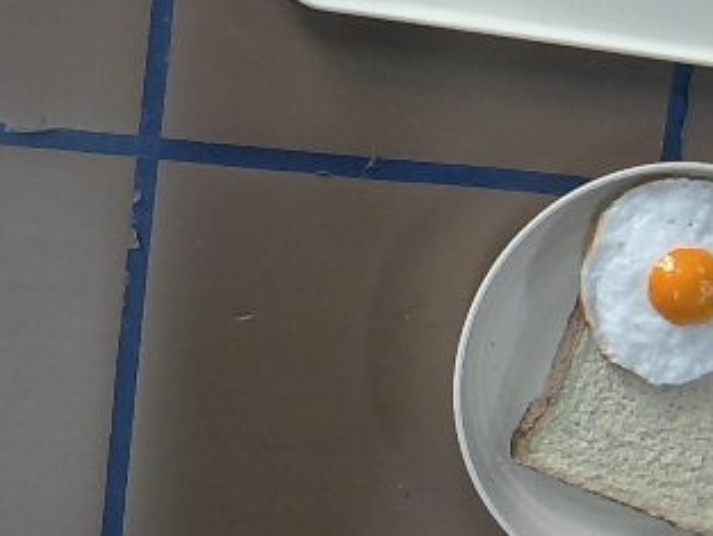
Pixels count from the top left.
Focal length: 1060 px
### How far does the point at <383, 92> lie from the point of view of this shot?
477 millimeters

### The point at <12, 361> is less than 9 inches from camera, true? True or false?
False

